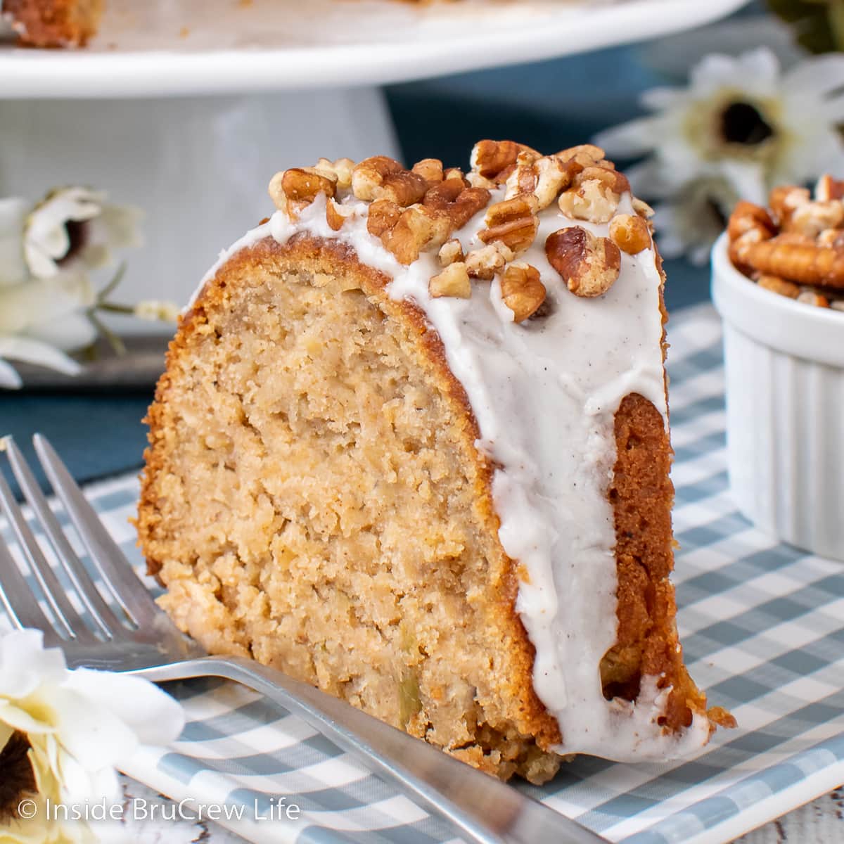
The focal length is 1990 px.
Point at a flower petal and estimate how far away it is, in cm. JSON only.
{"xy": [133, 704], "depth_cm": 25.3}
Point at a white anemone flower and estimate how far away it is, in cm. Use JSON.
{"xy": [77, 231], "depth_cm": 43.7}
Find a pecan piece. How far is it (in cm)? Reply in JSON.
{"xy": [387, 181], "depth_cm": 29.8}
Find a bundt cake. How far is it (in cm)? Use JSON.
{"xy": [435, 455], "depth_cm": 28.7}
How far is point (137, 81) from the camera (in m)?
0.378
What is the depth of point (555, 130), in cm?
58.7
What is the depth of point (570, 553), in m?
0.283
